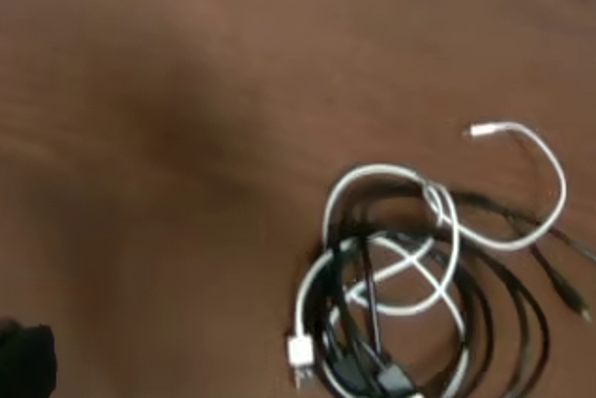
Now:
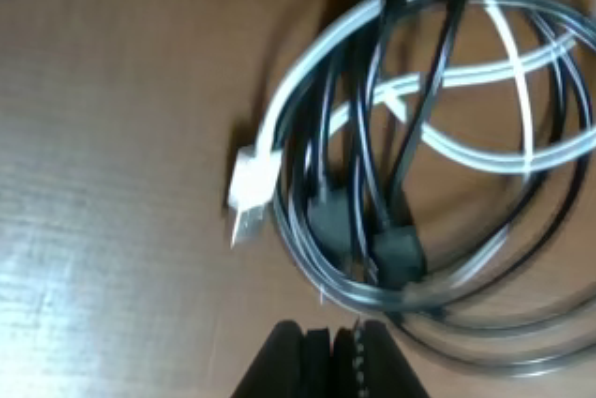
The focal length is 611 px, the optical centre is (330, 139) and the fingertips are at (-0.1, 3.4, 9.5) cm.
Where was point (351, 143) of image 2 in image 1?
[345, 327]
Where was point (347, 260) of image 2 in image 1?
[367, 396]
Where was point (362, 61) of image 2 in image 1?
[336, 286]
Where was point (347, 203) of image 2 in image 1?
[355, 362]
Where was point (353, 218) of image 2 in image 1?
[362, 370]
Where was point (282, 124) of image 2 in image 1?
[303, 316]
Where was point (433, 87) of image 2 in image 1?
[371, 283]
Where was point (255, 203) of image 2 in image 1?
[304, 363]
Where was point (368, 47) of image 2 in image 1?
[335, 278]
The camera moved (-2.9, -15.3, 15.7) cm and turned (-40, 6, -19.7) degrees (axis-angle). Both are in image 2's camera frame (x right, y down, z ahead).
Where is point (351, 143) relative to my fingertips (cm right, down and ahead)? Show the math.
Same point in image 1: (345, 327)
Lens distortion: small
Corrected for the turn = (345, 327) rotated by (40, -6, 19.7) degrees = (290, -129)
Shift in y = -129 - 143 = -272 px
Pixels from centre = -129 - 139 = -268 px
Depth = (focal length · move down - pixels from centre · move ahead) / shift = (611 · (-15.3) - (-268) · 15.7) / (-272) = (-9348.3 - (-4207.6)) / (-272) = -5140.7 / (-272) = 18.9 cm
Right of the camera = (x - centre x) · depth / focal length = (351 - 330) · 18.9 / 611 = 0.6 cm
Down from the camera = (y - centre y) · depth / focal length = (143 - 139) · 18.9 / 611 = 0.1 cm
From the fingertips = (right, down, depth) - fingertips = (0.6, 0.1, 18.9) - (-0.1, 3.4, 9.5) = (0.7, -3.3, 9.4) cm
Is that point where the fingertips would close? no
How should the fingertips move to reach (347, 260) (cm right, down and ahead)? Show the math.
Same point in image 1: (367, 396)
Lens distortion: small
Corrected for the turn = (367, 396) rotated by (40, -6, 19.7) degrees = (290, -56)
Shift in y = -56 - 260 = -316 px
Pixels from centre = -56 - 139 = -195 px
Depth = (focal length · move down - pixels from centre · move ahead) / shift = (611 · (-15.3) - (-195) · 15.7) / (-316) = (-9348.3 - (-3061.5)) / (-316) = -6286.8 / (-316) = 19.9 cm
Right of the camera = (x - centre x) · depth / focal length = (347 - 330) · 19.9 / 611 = 0.6 cm
Down from the camera = (y - centre y) · depth / focal length = (260 - 139) · 19.9 / 611 = 3.9 cm
From the fingertips = (right, down, depth) - fingertips = (0.6, 3.9, 19.9) - (-0.1, 3.4, 9.5) = (0.7, 0.5, 10.4) cm
Is that point where the fingertips would close? no
